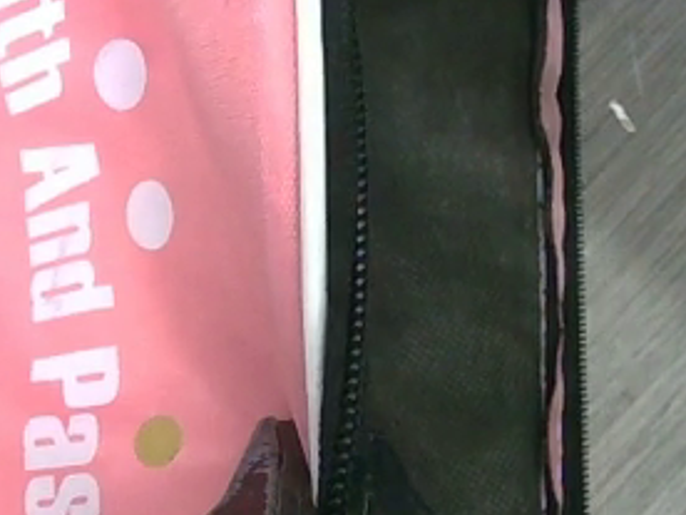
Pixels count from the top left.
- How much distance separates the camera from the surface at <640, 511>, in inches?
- ~8.6 inches
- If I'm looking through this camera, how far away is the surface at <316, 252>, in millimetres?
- ~132 millimetres
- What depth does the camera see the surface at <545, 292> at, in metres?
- ~0.226 metres
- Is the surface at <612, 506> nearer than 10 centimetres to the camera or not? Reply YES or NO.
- NO
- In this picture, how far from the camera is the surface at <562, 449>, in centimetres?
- ~21.8 centimetres
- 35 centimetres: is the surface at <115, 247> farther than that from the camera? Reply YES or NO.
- NO
